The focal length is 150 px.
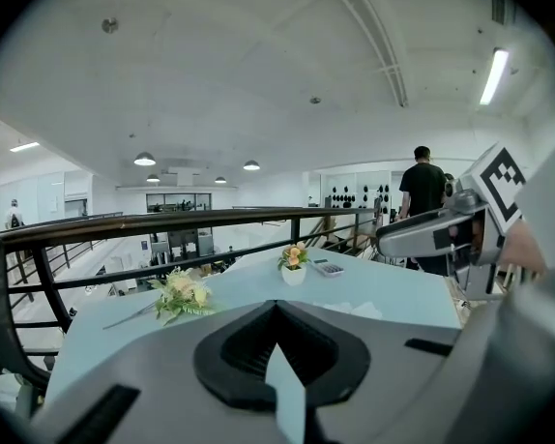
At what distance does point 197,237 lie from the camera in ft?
20.822

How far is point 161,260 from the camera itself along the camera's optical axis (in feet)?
16.535

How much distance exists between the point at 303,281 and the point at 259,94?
3617mm

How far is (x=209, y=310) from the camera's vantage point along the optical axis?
31.5 centimetres

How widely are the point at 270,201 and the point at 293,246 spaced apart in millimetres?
4852

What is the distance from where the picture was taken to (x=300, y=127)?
386.1 cm

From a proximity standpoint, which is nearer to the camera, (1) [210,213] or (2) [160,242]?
(1) [210,213]

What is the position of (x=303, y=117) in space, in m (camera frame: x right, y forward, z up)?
(0.711, 3.500, 2.868)

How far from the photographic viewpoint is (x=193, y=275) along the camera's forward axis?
44.0 centimetres

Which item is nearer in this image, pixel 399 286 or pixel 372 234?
pixel 399 286

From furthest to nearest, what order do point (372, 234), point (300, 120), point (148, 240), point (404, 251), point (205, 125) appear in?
point (148, 240) → point (300, 120) → point (205, 125) → point (372, 234) → point (404, 251)

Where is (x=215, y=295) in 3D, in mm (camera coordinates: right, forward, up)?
(-195, 405, -231)

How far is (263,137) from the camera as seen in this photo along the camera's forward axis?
14.099ft

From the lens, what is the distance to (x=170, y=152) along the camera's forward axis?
3917 millimetres

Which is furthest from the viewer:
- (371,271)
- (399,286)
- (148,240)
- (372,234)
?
(148,240)

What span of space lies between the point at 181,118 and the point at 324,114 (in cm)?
366.5

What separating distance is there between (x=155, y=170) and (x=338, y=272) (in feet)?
20.786

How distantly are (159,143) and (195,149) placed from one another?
121.4 centimetres

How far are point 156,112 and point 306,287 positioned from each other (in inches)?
168.00

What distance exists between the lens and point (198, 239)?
6.427 m

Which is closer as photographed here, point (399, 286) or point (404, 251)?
point (404, 251)

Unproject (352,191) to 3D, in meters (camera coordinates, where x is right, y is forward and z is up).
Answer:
(2.773, 5.033, 1.157)

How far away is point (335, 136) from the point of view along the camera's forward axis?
3.418 metres
